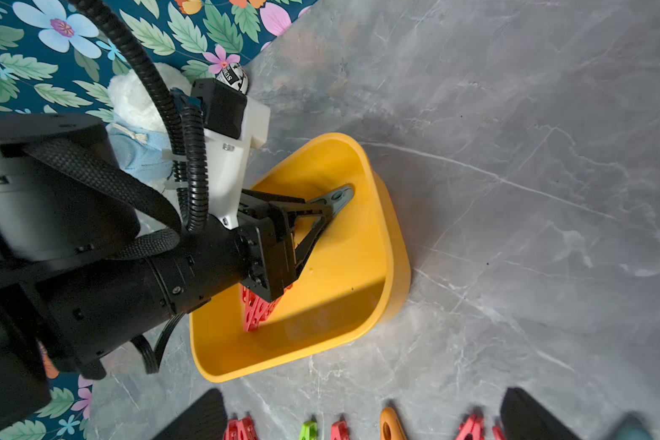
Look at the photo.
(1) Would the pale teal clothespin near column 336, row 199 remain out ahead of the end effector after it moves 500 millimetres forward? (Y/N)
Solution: N.
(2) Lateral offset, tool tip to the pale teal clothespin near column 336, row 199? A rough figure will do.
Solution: Probably 21 millimetres to the left.
